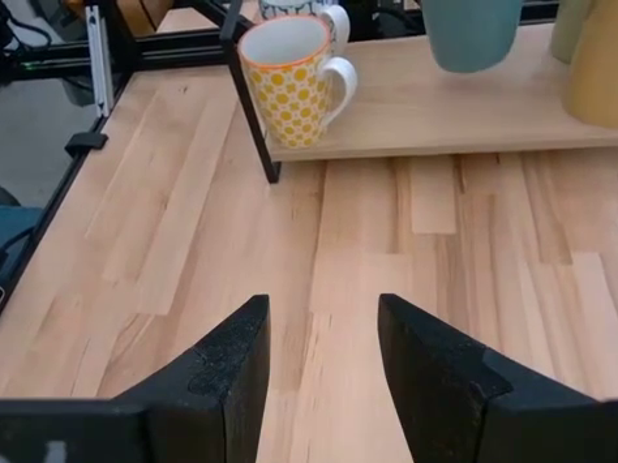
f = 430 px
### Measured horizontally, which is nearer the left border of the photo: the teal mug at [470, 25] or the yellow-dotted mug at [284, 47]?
The yellow-dotted mug

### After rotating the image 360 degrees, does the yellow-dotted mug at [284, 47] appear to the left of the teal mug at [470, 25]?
Yes

